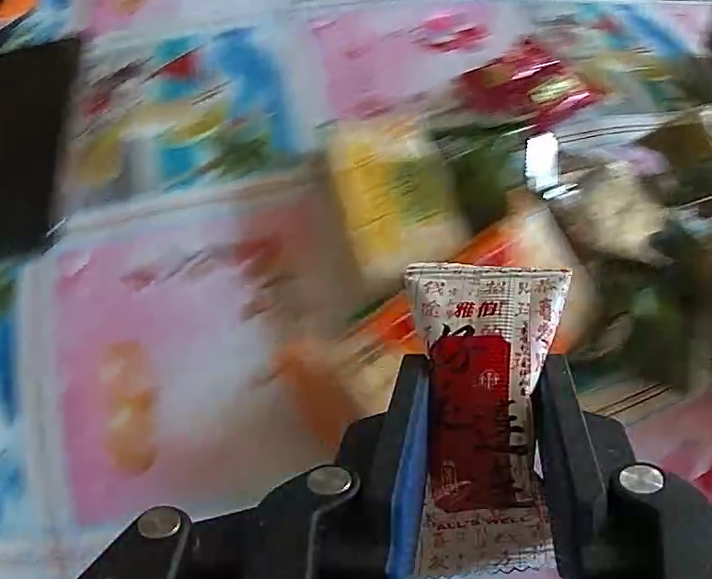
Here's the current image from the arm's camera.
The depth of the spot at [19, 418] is 21 cm.
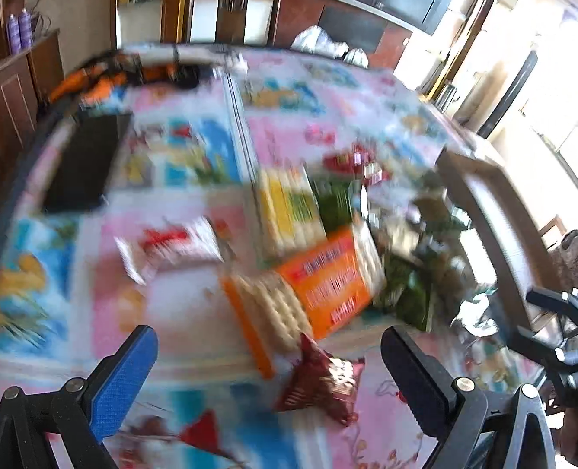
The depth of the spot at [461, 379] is 6 cm.
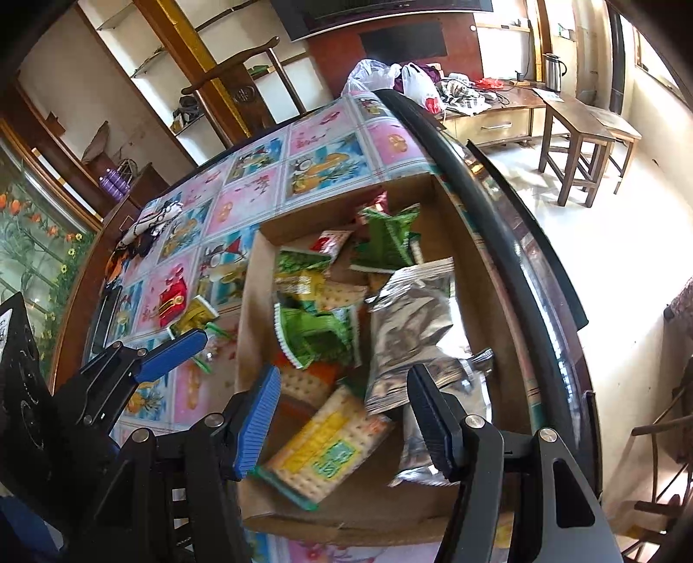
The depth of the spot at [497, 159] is 127 cm.
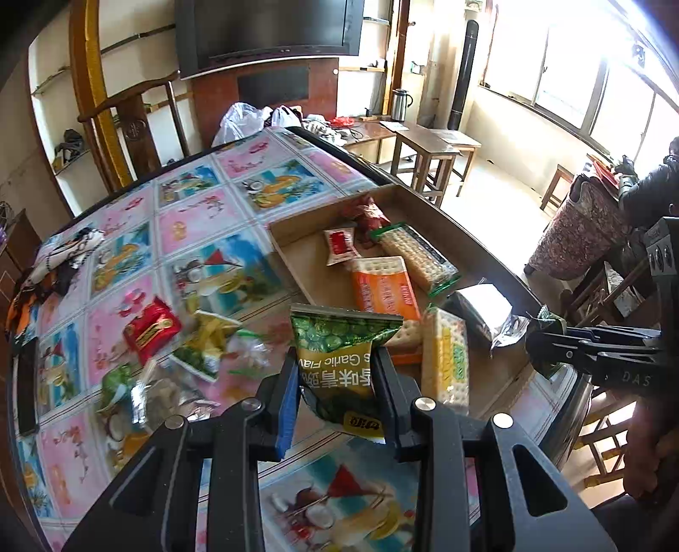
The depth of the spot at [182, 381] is 21 cm.
